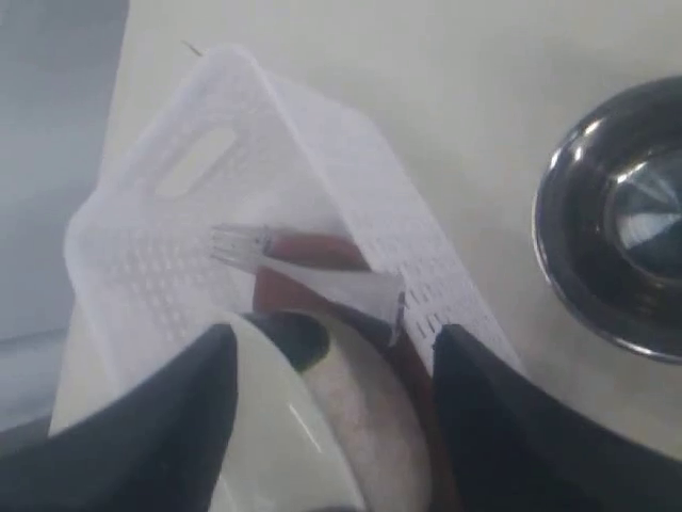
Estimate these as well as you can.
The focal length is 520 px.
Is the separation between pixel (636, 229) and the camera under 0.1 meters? No.
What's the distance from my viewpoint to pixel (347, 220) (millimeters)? It's about 165 millimeters away.
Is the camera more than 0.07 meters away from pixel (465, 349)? Yes.
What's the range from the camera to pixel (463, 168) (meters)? Its depth is about 0.24 meters.
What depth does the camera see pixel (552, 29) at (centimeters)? It's roughly 21 centimeters from the lens.
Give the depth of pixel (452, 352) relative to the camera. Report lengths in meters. The camera is 0.10 meters from pixel (452, 352).
